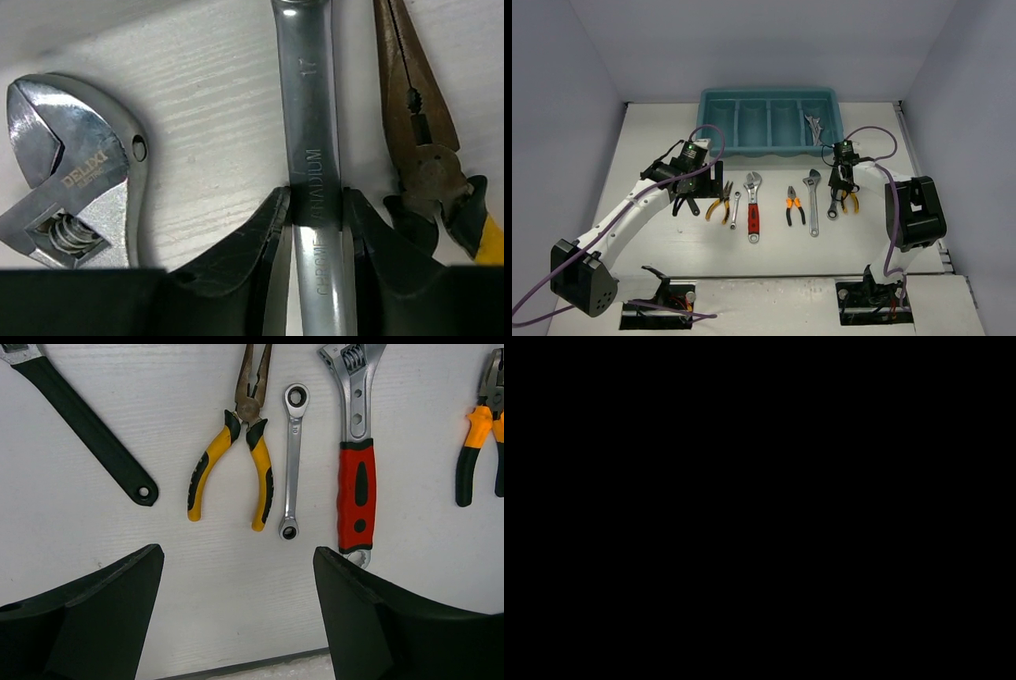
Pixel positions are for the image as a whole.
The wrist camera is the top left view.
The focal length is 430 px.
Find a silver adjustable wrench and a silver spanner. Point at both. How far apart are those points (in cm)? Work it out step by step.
Silver adjustable wrench: at (65, 168), depth ~ 13.9 cm
Silver spanner: at (304, 97), depth ~ 13.1 cm
Difference in the image plane ~ 8.1 cm
Depth difference = 13.9 - 13.1 = 0.8 cm
Distance = sqrt(difference in the image plane**2 + depth difference**2) = sqrt(8.1**2 + 0.8**2) = 8.1 cm
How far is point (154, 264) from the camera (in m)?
0.163
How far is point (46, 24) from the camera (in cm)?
13.6
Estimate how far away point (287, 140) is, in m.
0.138
